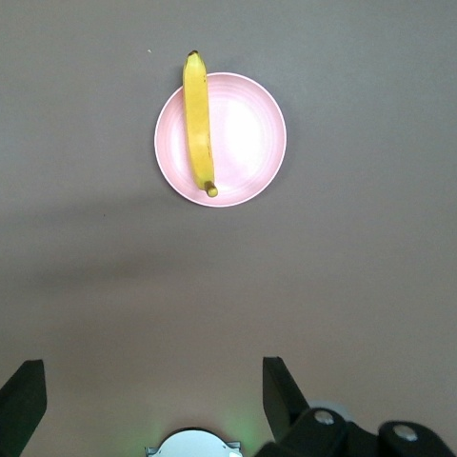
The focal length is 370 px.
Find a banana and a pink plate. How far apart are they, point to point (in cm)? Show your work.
Banana: pixel (193, 71), depth ≈ 48.9 cm
Pink plate: pixel (247, 119), depth ≈ 55.3 cm
Gap in the image plane ≈ 9.4 cm
Depth gap = 55.3 − 48.9 = 6.4 cm
Total distance = √(gap in the image plane² + depth gap²) = √(9.4² + 6.4²) = 11.4 cm
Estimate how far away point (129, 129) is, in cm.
57.1
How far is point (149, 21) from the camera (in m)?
0.532
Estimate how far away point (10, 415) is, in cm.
11.9
